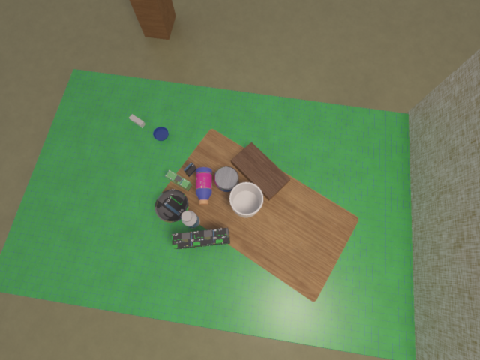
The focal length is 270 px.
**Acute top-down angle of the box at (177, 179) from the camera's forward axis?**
60 degrees

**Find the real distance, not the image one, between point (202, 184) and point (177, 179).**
8.9 cm

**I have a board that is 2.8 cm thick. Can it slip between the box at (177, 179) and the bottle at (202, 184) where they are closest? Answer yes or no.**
no

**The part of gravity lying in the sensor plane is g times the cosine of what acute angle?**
74 degrees

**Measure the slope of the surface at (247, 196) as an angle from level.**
0 degrees

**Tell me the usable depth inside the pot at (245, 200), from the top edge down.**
7.8 cm

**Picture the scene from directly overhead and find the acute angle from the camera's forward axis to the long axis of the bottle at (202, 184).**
2 degrees

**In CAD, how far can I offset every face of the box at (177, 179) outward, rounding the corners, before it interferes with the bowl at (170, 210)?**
1.6 cm

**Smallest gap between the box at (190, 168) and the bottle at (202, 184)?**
0.9 cm

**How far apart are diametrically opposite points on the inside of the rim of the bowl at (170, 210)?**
10.1 cm

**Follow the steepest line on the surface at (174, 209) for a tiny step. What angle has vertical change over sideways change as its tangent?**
2 degrees

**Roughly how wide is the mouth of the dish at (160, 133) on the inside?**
5.3 cm

